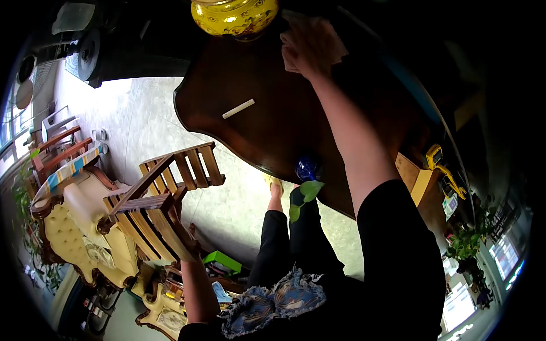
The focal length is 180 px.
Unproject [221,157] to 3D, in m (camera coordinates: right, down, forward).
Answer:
(-0.335, -0.082, 1.099)

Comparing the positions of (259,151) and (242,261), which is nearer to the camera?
(259,151)

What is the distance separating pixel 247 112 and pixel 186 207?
113.2 cm

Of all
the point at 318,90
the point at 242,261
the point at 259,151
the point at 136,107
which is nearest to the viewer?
the point at 318,90

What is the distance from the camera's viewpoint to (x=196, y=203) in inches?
49.82

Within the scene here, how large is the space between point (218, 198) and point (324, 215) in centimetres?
81.2

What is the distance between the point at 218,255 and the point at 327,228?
35.58 inches

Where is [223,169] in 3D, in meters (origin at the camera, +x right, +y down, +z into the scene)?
(-0.329, -0.008, 1.134)

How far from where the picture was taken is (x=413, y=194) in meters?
0.416

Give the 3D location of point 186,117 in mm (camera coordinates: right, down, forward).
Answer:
(-265, -162, 476)

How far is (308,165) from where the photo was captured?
491 mm

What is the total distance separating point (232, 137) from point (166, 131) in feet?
2.644

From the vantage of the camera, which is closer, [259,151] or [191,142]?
[259,151]

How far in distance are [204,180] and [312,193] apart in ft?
0.905

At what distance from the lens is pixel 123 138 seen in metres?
1.017

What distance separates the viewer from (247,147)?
521 mm

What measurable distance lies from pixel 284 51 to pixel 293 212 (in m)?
0.408

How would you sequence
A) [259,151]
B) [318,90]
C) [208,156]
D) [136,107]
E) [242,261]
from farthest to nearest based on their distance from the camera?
[242,261] → [136,107] → [259,151] → [208,156] → [318,90]

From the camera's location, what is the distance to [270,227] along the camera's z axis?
0.824m

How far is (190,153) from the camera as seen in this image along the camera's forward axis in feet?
1.305

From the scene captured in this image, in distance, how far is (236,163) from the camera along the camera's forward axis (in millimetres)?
1125

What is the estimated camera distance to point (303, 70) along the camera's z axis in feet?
1.248
